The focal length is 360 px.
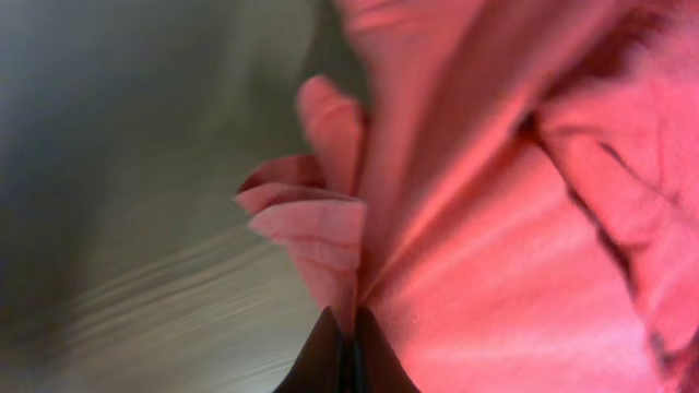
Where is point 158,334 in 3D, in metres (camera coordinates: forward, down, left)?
(0.267, 0.106, 0.143)

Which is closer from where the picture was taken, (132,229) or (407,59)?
(407,59)

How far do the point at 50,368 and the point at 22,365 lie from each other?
0.031 metres

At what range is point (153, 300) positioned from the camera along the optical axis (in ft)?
0.877

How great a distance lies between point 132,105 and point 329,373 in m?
0.279

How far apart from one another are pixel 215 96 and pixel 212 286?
13.5 cm

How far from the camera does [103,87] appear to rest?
0.273m

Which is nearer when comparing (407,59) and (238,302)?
(407,59)

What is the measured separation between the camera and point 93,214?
0.279 meters

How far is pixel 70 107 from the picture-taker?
0.281 m

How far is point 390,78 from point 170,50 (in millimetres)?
164

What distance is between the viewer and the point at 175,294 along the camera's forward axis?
0.262 m

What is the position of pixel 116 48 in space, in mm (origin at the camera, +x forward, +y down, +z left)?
(269, -113, 176)

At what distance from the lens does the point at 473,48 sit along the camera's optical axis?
0.206 meters

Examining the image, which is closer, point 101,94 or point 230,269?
point 230,269

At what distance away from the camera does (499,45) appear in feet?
0.659

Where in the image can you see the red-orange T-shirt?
[492,251]

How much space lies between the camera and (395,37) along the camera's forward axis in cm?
21.6
